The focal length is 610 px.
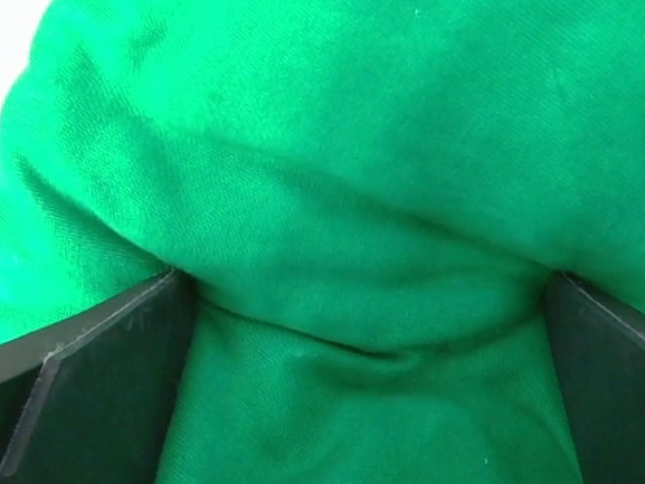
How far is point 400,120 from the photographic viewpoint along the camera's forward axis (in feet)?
0.37

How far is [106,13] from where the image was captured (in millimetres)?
125

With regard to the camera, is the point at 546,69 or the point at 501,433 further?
the point at 501,433

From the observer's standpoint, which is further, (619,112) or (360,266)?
(360,266)

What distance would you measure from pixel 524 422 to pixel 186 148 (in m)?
0.10

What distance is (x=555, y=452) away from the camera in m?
0.13

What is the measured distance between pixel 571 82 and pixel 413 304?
0.06m

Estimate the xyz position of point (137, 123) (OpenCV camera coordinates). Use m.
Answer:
(-0.038, -0.024, 0.128)

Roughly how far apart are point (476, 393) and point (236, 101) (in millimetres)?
84

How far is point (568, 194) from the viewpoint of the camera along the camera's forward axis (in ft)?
0.37

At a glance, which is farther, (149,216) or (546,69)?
(149,216)

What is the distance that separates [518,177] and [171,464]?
0.298ft

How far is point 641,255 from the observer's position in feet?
0.38

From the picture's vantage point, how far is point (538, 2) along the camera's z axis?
0.10 metres

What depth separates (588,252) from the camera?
119 mm

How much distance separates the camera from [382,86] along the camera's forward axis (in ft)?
0.36

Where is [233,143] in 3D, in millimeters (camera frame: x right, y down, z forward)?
(-17, -19, 121)

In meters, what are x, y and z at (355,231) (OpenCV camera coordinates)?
(0.007, -0.002, 0.126)

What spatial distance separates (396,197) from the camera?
120 mm

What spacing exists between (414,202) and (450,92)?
0.90 inches

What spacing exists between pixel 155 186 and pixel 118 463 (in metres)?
0.05
